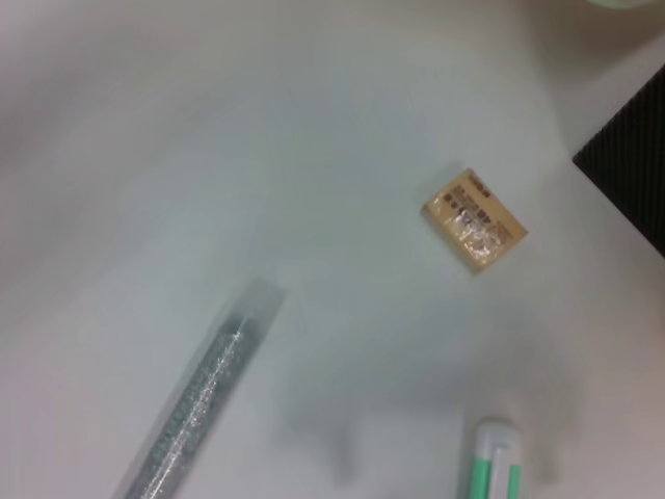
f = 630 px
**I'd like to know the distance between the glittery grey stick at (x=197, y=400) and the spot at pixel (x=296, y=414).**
3.5 cm

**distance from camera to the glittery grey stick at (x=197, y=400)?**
21.7 cm

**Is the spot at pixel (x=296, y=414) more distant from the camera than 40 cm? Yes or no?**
No

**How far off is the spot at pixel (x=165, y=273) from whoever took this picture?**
23.4 cm

